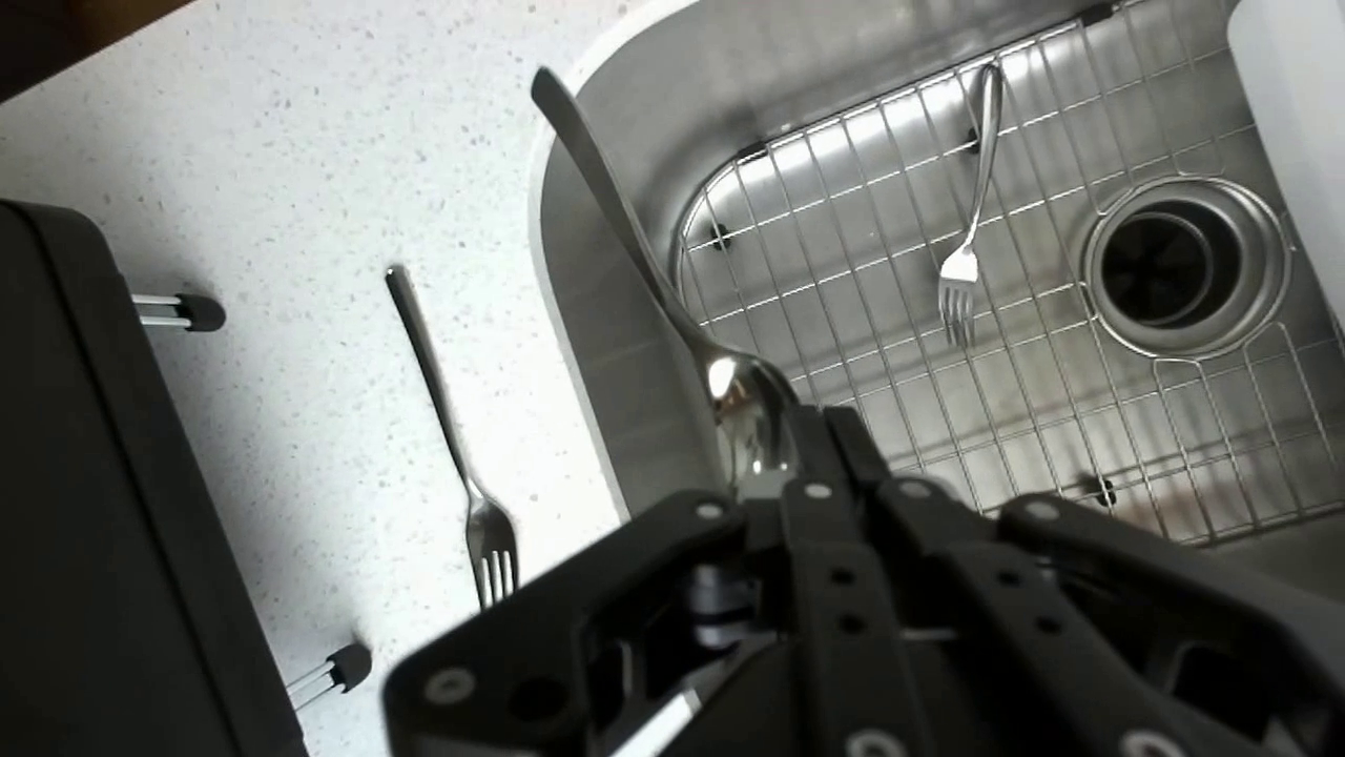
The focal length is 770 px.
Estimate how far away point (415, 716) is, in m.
0.08
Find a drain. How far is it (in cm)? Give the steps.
Pixel: (1188, 250)
Opposite edges: (1156, 182), (1219, 353)
Size in pixels = √((1219 - 1156)² + (353 - 182)²) = 182 px
Actual size ≈ 12.1 cm
Distance from the camera = focal length · actual size / size in pixels = 770 · 12.1 / 182 = 51.2 cm
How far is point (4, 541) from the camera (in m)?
0.26
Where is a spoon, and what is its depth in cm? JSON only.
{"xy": [749, 390], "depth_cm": 18.4}
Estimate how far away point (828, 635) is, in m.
0.09
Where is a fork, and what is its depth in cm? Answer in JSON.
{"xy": [492, 548], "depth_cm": 37.3}
